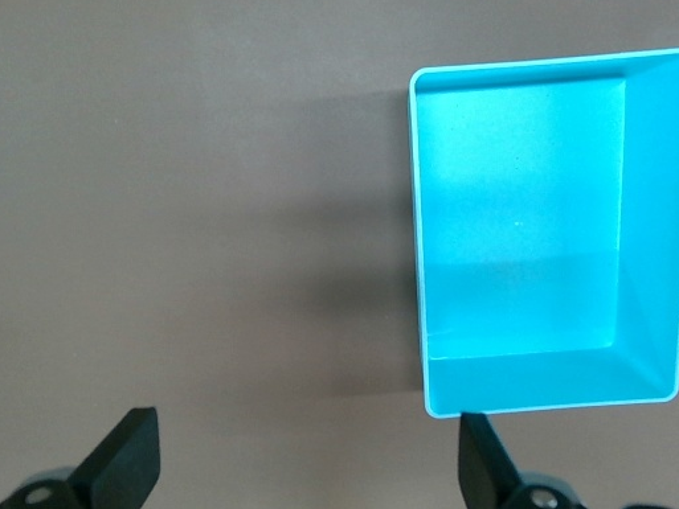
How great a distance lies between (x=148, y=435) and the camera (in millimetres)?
146

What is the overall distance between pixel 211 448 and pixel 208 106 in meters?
0.39

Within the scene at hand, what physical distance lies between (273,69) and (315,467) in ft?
1.49

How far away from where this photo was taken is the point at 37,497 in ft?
0.35

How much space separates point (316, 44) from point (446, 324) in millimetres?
328

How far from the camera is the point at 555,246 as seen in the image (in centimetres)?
54.8

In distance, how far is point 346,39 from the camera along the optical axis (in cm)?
50.0

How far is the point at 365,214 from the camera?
1.781ft

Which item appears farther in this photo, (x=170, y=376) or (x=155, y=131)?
(x=170, y=376)

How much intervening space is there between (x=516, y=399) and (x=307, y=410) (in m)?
0.24

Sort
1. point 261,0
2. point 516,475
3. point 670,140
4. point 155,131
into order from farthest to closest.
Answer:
point 155,131 → point 261,0 → point 670,140 → point 516,475

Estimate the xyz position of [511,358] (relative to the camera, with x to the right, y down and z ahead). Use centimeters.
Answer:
(19.3, 11.7, 57.4)

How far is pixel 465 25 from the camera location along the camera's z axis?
0.49m

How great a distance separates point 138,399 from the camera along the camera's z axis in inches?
23.64

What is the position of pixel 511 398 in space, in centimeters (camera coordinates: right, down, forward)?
(16.8, 14.1, 50.0)

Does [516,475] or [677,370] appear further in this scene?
[677,370]

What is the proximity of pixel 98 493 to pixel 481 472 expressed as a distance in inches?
3.47

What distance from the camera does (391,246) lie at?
0.55m

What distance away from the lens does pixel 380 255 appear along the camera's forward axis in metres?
0.55

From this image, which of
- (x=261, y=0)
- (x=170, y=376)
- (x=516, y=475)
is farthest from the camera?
(x=170, y=376)

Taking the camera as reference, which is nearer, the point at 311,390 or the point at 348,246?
the point at 348,246

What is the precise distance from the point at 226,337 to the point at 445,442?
0.928 ft

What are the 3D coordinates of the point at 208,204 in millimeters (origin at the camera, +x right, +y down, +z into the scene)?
(-139, -54, 543)
